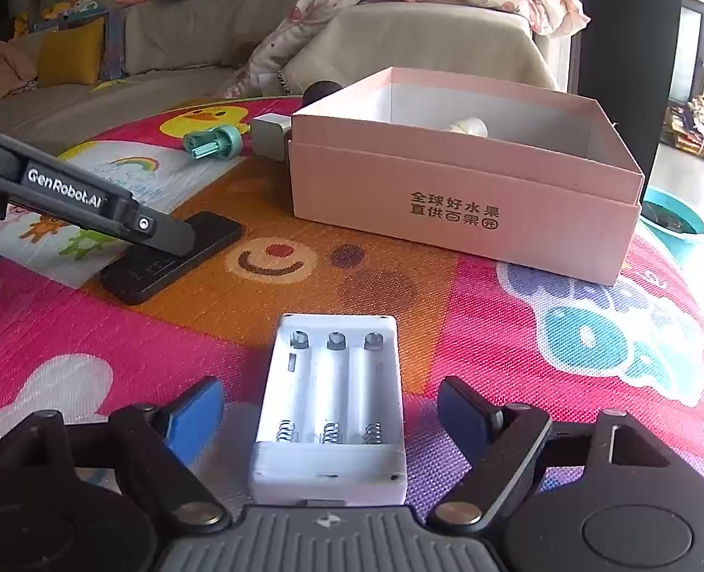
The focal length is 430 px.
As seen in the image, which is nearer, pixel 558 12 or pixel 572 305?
pixel 572 305

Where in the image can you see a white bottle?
(467, 125)

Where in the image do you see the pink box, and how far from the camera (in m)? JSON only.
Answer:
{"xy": [464, 212], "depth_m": 0.224}

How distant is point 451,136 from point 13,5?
2.849 metres

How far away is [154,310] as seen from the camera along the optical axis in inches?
7.88

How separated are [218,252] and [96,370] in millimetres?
99

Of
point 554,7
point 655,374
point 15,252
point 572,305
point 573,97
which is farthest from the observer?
point 554,7

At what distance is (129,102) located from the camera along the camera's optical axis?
86.9 centimetres

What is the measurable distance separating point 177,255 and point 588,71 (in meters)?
0.955

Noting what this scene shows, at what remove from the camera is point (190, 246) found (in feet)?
0.737

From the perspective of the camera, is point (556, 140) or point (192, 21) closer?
point (556, 140)

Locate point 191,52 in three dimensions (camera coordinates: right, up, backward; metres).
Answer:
(-0.508, 0.750, -1.201)

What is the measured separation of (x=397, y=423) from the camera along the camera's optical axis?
0.127 meters

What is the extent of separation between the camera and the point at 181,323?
7.61 inches

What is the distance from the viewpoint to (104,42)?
1251 mm

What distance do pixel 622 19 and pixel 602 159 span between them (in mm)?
760

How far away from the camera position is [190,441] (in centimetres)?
10.0

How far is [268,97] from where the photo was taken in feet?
1.887

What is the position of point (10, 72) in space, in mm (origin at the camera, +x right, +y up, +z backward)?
(-1547, 975, -1373)
